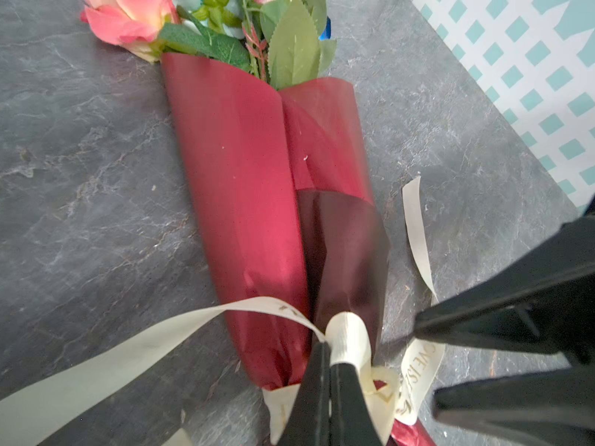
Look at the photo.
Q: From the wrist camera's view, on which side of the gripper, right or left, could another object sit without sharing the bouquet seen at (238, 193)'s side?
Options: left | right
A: right
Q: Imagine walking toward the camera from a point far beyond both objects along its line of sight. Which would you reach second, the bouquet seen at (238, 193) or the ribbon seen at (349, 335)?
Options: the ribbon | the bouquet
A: the ribbon
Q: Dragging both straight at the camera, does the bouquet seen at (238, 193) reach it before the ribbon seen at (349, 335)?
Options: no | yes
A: no
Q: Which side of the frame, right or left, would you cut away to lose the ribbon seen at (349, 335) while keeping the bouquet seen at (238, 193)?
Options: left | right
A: right
